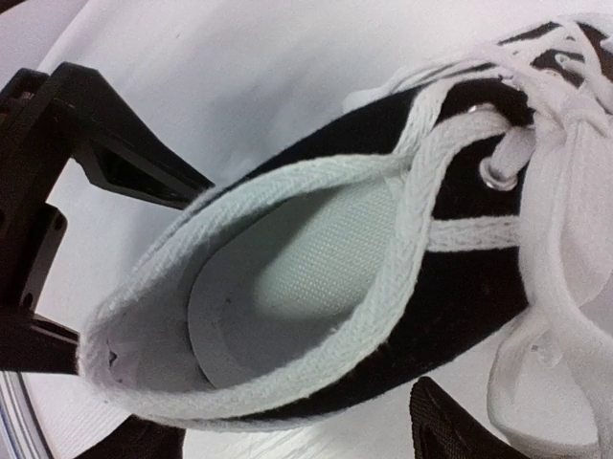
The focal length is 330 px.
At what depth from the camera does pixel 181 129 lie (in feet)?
0.61

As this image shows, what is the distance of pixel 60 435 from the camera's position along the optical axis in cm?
18.3

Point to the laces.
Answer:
(565,124)

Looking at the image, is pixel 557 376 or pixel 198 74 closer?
pixel 557 376

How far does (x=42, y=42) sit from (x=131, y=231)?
46.5 cm

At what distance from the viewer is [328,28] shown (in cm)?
16.2

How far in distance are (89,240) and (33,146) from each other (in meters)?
0.13

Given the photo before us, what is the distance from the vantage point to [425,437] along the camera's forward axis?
3.35 inches

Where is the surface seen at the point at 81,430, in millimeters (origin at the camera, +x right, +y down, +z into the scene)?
(-159, 147, 174)

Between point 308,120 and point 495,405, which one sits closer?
point 495,405

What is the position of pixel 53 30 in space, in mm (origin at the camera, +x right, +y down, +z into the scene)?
(-392, -318, 355)

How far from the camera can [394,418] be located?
0.11m

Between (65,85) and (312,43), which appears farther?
(312,43)

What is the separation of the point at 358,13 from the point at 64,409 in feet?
1.12

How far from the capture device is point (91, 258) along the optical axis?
0.641 ft

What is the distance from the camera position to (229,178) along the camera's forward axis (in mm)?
163

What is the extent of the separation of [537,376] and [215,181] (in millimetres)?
171

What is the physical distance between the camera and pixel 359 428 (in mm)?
115
